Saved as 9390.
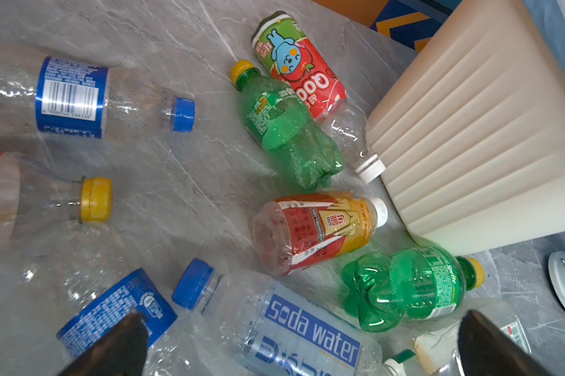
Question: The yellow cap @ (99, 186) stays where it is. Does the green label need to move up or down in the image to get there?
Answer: up

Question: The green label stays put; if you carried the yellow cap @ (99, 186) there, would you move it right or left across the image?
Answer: right

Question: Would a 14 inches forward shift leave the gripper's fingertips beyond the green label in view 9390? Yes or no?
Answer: yes

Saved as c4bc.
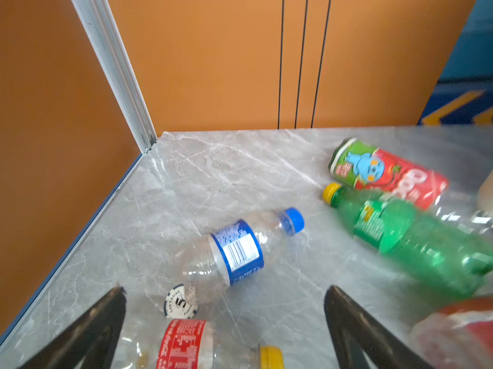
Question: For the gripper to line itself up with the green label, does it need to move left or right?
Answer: right

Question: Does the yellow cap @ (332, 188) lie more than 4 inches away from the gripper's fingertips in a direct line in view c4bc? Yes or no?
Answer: yes

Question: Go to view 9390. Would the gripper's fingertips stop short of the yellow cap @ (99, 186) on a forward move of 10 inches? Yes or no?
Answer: no

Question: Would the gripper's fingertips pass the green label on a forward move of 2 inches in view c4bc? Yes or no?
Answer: no

